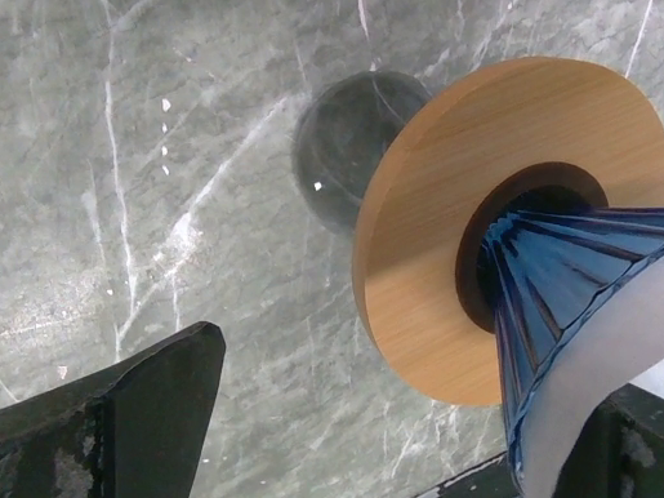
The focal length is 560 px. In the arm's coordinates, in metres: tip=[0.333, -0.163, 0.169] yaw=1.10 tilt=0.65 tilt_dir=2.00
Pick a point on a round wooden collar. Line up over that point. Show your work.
Round wooden collar: pixel (423, 203)
Going straight down, the gripper lands at: (245, 194)
Offset right in the image ≈ 0.023 m
Offset up in the image ≈ 0.031 m
Image right, in the arm's axes = (cos(yaw), sin(yaw)) = (cos(1.10), sin(1.10)) = (0.454, 0.891)
Image up, in the arm's axes = (-sin(yaw), cos(yaw)) = (-0.891, 0.454)
Move = offset right · image right + offset up · image up = 0.023 · (0.454, 0.891) + 0.031 · (-0.891, 0.454) = (-0.017, 0.035) m
Goal = tip + move = (0.333, -0.163) + (-0.017, 0.035) = (0.316, -0.128) m
Length of the move = √((-0.017)² + 0.035²) = 0.039 m
Lined up to begin with (within 0.02 m)? 0.039 ≥ 0.02, so no
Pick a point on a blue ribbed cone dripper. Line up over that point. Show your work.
Blue ribbed cone dripper: pixel (565, 280)
Going straight down, the gripper lands at: (245, 194)
Offset right in the image ≈ 0.037 m
Offset up in the image ≈ 0.021 m (measured parallel to the ground, though from here the point appears below the landing spot)
Image right, in the arm's axes = (cos(yaw), sin(yaw)) = (cos(1.10), sin(1.10)) = (0.454, 0.891)
Image up, in the arm's axes = (-sin(yaw), cos(yaw)) = (-0.891, 0.454)
Move = offset right · image right + offset up · image up = 0.037 · (0.454, 0.891) + 0.021 · (-0.891, 0.454) = (-0.002, 0.043) m
Goal = tip + move = (0.333, -0.163) + (-0.002, 0.043) = (0.331, -0.120) m
Length of the move = √((-0.002)² + 0.043²) = 0.043 m
Lined up to begin with (within 0.02 m)? 0.043 ≥ 0.02, so no
